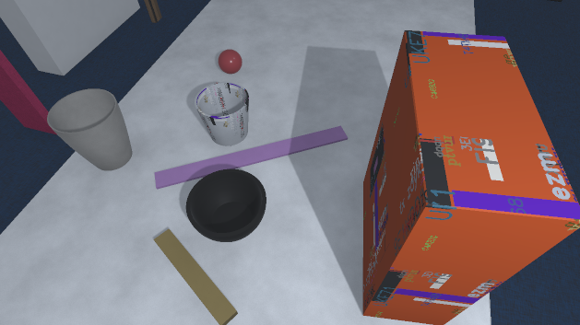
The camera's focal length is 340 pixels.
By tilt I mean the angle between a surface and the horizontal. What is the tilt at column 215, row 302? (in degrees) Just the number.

0

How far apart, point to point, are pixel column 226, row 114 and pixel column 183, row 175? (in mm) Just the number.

115

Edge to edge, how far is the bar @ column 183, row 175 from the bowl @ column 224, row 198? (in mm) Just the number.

44

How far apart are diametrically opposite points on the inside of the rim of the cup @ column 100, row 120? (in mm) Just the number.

73

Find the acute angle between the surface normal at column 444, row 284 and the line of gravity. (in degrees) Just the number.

90

